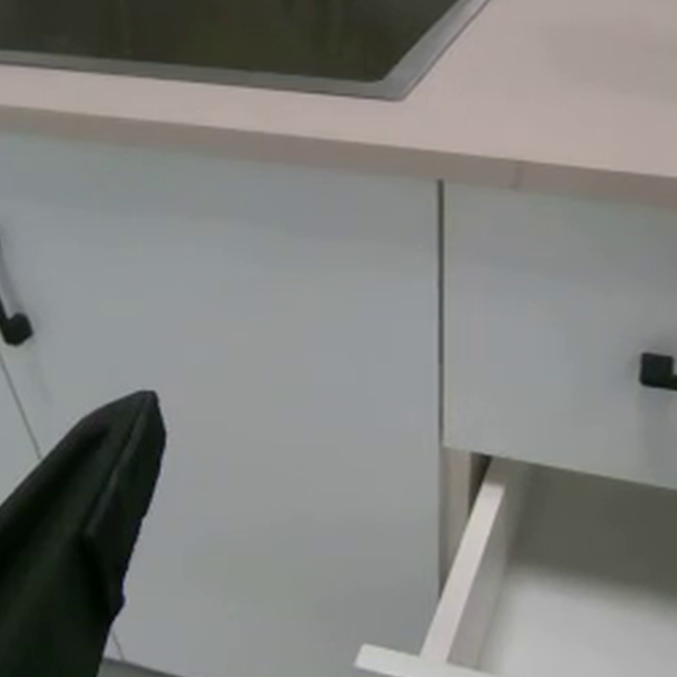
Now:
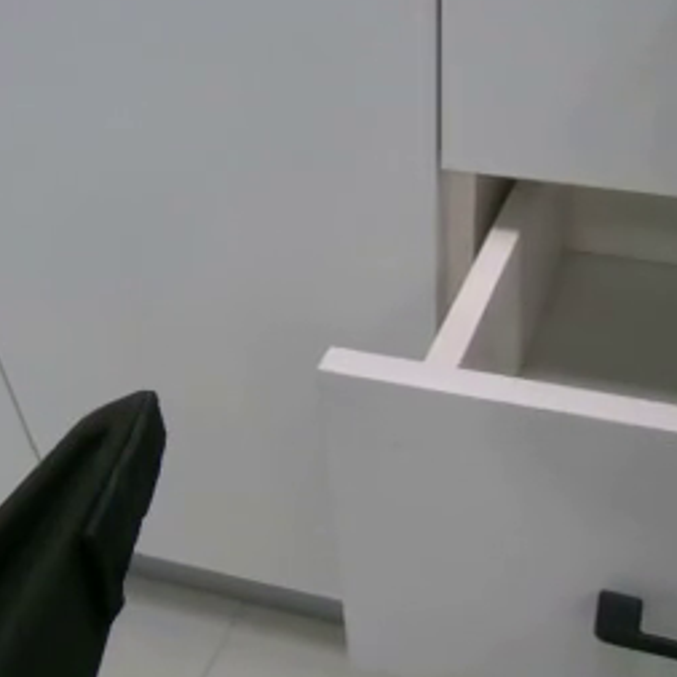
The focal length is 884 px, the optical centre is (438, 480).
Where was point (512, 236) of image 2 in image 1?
[499, 491]
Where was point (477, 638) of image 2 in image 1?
out of view
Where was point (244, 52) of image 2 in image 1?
[291, 361]
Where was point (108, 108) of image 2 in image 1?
[180, 384]
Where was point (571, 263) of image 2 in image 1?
hidden
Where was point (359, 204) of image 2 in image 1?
[379, 463]
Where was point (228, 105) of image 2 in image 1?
[277, 391]
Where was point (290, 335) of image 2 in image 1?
[320, 541]
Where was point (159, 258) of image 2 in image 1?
[215, 482]
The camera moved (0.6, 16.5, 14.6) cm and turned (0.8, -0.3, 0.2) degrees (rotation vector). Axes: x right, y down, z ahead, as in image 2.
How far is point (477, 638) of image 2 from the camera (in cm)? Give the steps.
Same point in image 1: out of view, so can't triangulate
Estimated depth ≈ 45.9 cm
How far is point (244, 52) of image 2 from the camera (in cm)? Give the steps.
Same point in image 1: (291, 361)
Lens distortion: small
Corrected for the turn = (291, 361) rotated by (-0.8, 0.3, -0.2) degrees = (296, 374)
Parallax in y = 374 - 52 = 322 px
Pixels from centre = 374 - 480 = -106 px
Depth = (focal length · move down - pixels from centre · move ahead) / parallax = (884 · 16.5 - (-106) · 14.6) / 322 = (14586 - (-1547.6)) / 322 = 16133.6 / 322 = 50.1 cm
